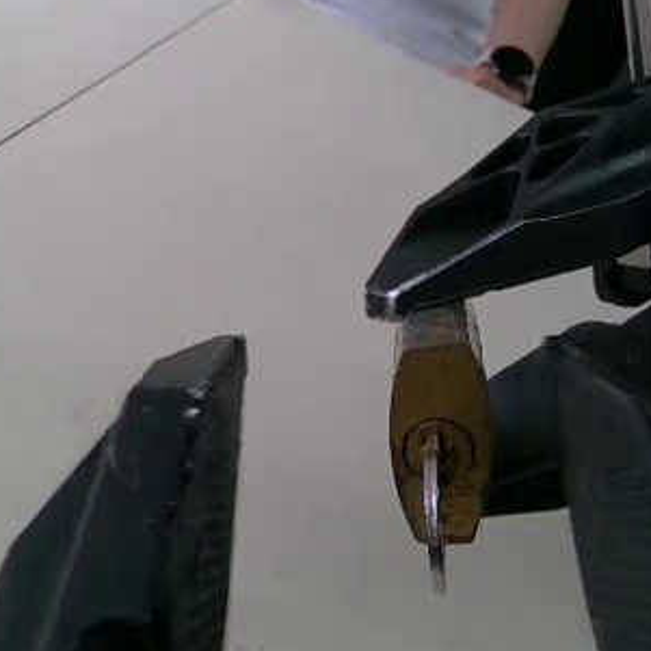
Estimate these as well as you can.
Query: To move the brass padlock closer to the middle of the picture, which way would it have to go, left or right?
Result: Left.
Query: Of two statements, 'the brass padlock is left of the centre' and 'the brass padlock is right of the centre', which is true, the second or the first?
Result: The second.
